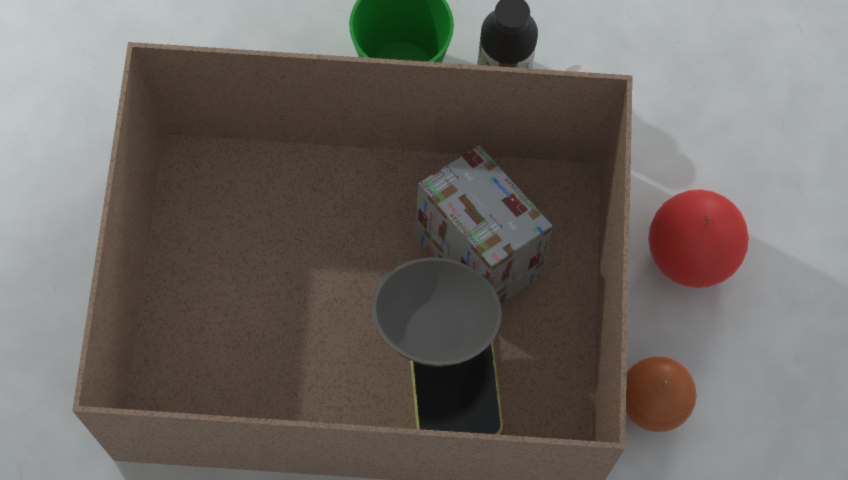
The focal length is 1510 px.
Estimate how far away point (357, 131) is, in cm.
132.0
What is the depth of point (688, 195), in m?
1.272
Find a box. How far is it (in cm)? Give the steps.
Location: (482, 223)
Opposite edges: (432, 174), (530, 282)
Apparent size = √((530 − 432)² + (282 − 174)²) = 146 px
Real size ≈ 12.9 cm
Depth = focal length × real size / apparent size = 1510 × 12.9 / 146 = 133.4 cm
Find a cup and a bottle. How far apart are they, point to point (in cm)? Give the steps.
Cup: pixel (402, 29), depth ≈ 137.1 cm
Bottle: pixel (508, 36), depth ≈ 128.3 cm
Difference across the image ≈ 9.3 cm
Depth difference = 137.1 − 128.3 = 8.8 cm
Total distance = √(difference across the image² + depth difference²) = √(9.3² + 8.8²) = 12.8 cm
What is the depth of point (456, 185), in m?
1.239
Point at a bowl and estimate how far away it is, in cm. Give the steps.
Location: (436, 311)
Opposite edges: (373, 312), (500, 312)
Apparent size = 500 − 373 = 127 px
Real size ≈ 10.2 cm
Depth = focal length × real size / apparent size = 1510 × 10.2 / 127 = 121.3 cm
